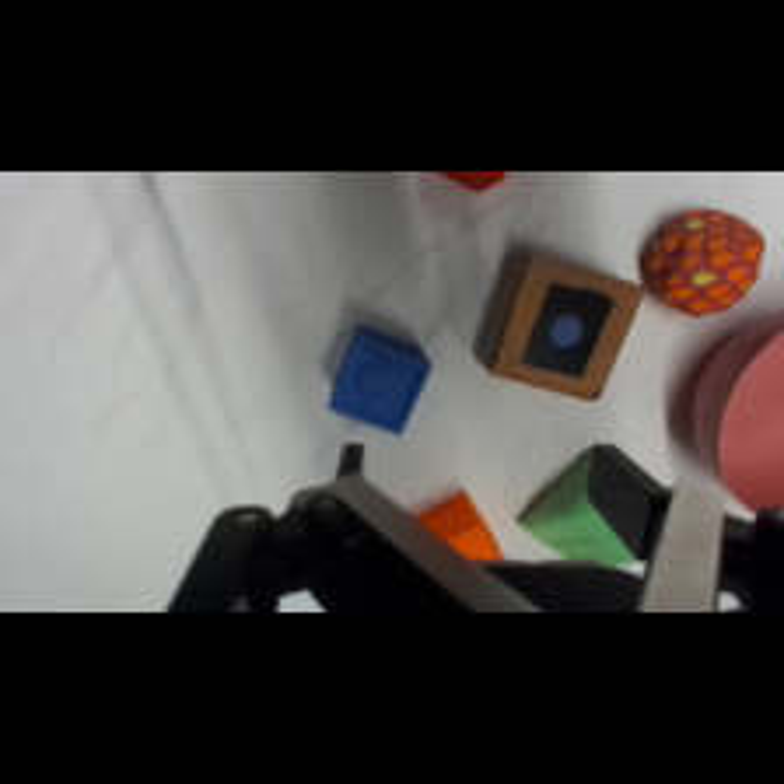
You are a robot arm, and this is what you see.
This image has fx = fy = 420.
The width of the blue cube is 53 mm.
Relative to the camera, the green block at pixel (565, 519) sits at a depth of 344 mm.
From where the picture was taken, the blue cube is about 293 mm away.
